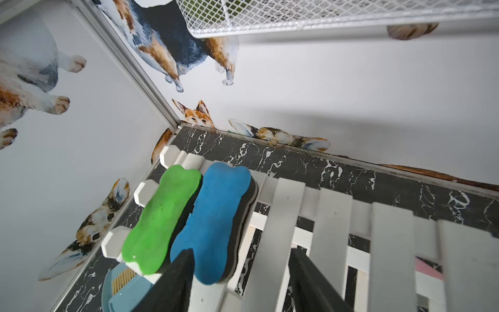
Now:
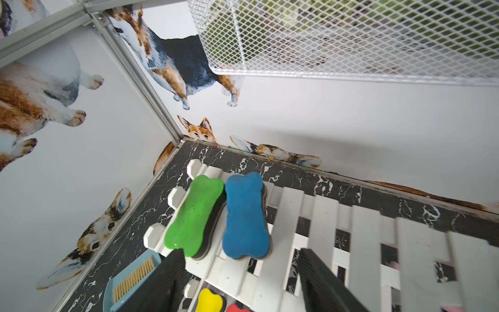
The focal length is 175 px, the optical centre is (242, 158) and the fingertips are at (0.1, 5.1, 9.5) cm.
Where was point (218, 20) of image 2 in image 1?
out of view
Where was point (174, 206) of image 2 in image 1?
[142, 204]
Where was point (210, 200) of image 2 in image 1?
[182, 198]
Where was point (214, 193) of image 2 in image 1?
[188, 189]
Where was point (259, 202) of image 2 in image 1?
[236, 203]
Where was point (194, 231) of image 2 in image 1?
[158, 239]
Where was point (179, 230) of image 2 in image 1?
[141, 237]
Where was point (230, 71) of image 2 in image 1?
[212, 31]
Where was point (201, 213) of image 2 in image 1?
[169, 216]
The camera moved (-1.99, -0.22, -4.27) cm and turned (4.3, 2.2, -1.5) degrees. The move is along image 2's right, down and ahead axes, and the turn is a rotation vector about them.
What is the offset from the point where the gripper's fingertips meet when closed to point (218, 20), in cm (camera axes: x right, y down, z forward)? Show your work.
Same point in image 1: out of view, so can't triangulate
Depth ≈ 19.5 cm
Right of the camera ≈ -2.7 cm
Down from the camera ≈ -14.3 cm
Offset = (right, down, depth) - fingertips = (-2.7, -14.3, 19.5) - (0.1, 5.1, 9.5) = (-2.8, -19.4, 10.0) cm
Would closing now pinch that exact spot? no
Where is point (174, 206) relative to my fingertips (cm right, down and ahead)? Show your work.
Same point in image 1: (142, 204)
Lens distortion: small
Without the rotation = (142, 204) rotated by (-4.3, -2.2, 1.5) degrees = (129, 217)
Shift in x = 129 - 174 = -45 px
Pixels from centre = 129 - 242 = -113 px
Depth = (focal length · move right - pixels from centre · move ahead) / shift = (175 · (-1.99) - (-113) · (-4.27)) / (-45) = (-348.25 - 482.51) / (-45) = -830.76 / (-45) = 18.5 cm
Right of the camera ≈ -7.2 cm
Down from the camera ≈ 4.8 cm
Offset = (right, down, depth) - fingertips = (-7.2, 4.8, 18.5) - (0.1, 5.1, 9.5) = (-7.3, -0.3, 9.0) cm
Would closing now pinch that exact spot? no
